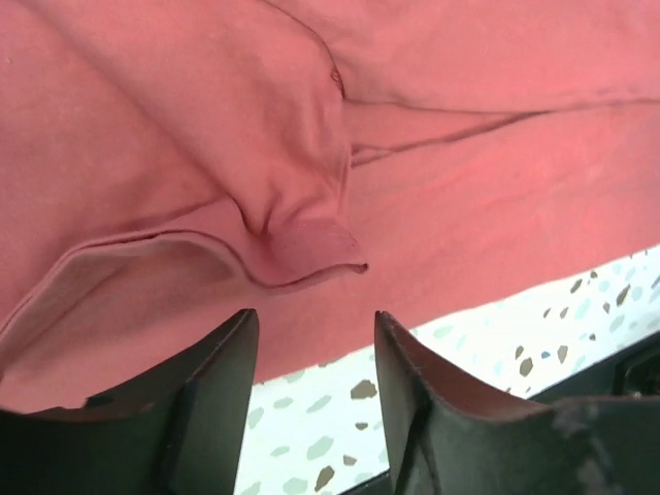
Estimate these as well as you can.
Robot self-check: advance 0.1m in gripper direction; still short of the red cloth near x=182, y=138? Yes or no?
No
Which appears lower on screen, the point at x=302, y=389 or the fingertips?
The point at x=302, y=389
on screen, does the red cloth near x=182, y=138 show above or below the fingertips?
Above
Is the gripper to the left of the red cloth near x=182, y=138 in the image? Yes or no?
No
